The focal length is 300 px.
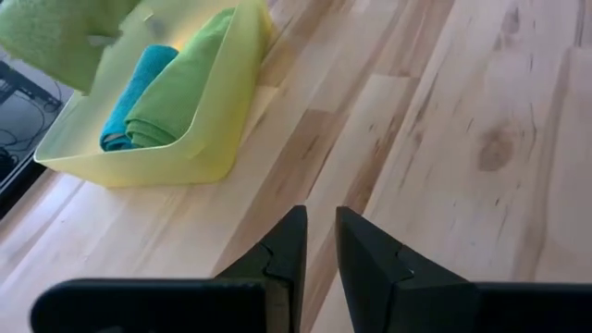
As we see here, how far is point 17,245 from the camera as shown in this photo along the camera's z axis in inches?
12.20

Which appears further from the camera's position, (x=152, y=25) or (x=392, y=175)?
(x=152, y=25)

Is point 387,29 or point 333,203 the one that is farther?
point 387,29

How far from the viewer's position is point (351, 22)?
1.030 ft

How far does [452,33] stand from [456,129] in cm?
10.4

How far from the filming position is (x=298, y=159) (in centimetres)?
24.4

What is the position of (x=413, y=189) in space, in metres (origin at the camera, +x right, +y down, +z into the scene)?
(0.076, 0.013, 0.198)

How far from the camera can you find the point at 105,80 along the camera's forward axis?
0.370 meters

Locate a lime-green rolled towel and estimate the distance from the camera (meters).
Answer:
(180, 83), 0.262 meters

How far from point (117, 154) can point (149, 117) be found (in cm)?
4.0

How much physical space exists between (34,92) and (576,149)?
3492 mm

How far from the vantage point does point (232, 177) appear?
258mm

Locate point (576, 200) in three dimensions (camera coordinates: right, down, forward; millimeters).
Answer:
(153, 17, 163)

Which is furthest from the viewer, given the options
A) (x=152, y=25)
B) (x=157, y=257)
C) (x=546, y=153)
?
(x=152, y=25)

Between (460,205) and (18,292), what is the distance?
38.1 centimetres

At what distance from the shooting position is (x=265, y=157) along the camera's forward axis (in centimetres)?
25.6

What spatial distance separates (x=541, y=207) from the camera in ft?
0.548

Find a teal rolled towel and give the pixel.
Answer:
[139,92]

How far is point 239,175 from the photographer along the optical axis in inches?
10.09
